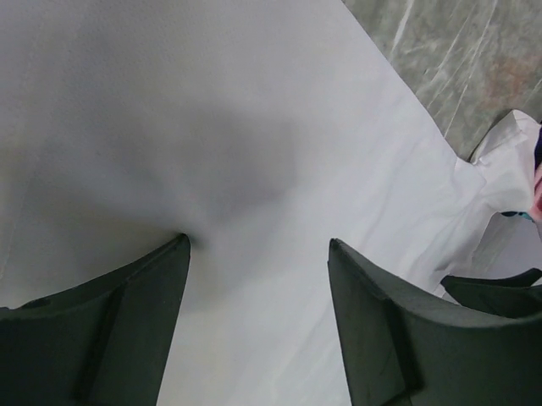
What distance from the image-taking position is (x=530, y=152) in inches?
15.03

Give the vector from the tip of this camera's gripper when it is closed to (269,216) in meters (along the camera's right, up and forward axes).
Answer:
(0.006, 0.012, 0.030)

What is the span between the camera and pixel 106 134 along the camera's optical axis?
109 mm

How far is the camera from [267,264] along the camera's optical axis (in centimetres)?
19.8

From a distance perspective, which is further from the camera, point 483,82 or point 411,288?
point 483,82

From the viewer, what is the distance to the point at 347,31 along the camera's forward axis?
0.15 meters

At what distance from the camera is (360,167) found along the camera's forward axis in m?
0.21

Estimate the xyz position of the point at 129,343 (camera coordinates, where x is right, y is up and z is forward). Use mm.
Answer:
(-38, -38, 90)

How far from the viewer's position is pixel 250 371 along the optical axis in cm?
24.7

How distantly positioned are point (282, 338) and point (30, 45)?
233 millimetres

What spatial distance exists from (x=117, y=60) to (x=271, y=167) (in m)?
0.08

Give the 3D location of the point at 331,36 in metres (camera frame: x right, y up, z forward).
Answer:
(0.028, 0.076, 0.149)

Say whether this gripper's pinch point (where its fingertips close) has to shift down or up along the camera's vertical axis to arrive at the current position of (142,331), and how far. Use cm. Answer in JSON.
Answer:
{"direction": "down", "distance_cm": 2.0}

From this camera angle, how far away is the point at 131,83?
0.11 m

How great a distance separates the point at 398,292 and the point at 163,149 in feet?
0.30

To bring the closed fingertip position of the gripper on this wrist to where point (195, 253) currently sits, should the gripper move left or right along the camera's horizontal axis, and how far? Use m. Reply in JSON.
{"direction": "left", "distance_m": 0.029}

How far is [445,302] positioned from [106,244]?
115 millimetres

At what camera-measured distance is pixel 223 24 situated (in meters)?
0.12

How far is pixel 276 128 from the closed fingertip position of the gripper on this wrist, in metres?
0.05

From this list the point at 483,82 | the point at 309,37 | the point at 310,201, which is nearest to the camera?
the point at 309,37

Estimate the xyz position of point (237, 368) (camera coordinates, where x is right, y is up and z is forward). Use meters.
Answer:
(-0.023, -0.116, 0.234)

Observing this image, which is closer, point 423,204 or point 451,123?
point 451,123

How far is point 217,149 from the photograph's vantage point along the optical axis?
138 mm

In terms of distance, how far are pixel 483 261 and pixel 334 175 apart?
558 millimetres

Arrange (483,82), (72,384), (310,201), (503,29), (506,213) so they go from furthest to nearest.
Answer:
1. (506,213)
2. (483,82)
3. (503,29)
4. (310,201)
5. (72,384)

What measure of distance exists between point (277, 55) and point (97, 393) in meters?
0.13
